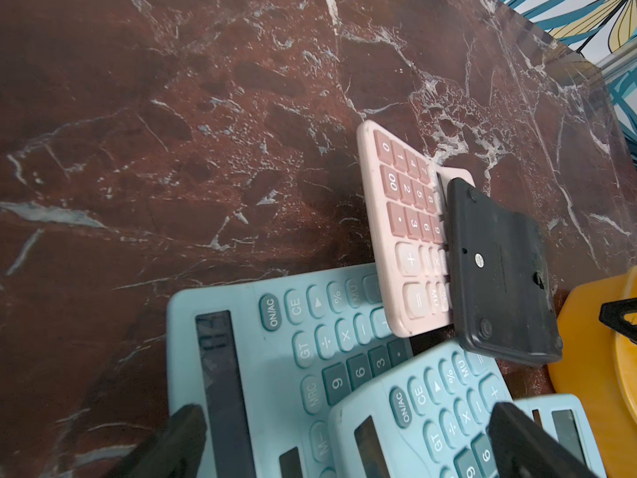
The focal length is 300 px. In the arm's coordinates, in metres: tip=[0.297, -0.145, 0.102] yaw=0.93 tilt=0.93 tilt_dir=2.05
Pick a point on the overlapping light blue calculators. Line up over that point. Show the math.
Overlapping light blue calculators: at (271, 351)
Where the gripper would land: (284, 396)
Error right in the picture ≈ -0.008 m
Error up in the picture ≈ 0.019 m
Picture right, in the arm's axes = (cos(yaw), sin(yaw)) = (cos(0.93), sin(0.93)) = (0.598, 0.802)
Picture up, in the arm's axes = (-sin(yaw), cos(yaw)) = (-0.802, 0.598)
Move = error right × picture right + error up × picture up = -0.008 × (0.598, 0.802) + 0.019 × (-0.802, 0.598) = (-0.020, 0.005) m
Goal = tip + move = (0.297, -0.145) + (-0.020, 0.005) = (0.277, -0.140) m
Distance to move = √((-0.020)² + 0.005²) = 0.021 m
Lined up to begin with (within 0.02 m)? 0.021 ≥ 0.02, so no
